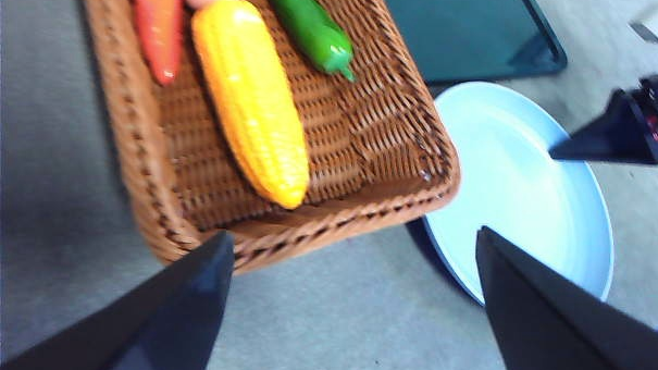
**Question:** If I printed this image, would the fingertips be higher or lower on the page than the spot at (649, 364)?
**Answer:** higher

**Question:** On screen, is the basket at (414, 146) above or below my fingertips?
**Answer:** above

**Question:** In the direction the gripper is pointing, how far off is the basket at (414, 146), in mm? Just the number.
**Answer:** 205

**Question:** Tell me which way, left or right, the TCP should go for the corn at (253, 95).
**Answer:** left

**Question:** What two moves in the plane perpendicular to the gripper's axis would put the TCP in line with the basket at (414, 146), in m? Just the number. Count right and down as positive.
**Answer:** 0.039, 0.061

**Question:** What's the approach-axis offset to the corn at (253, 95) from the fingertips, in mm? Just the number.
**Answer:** 168

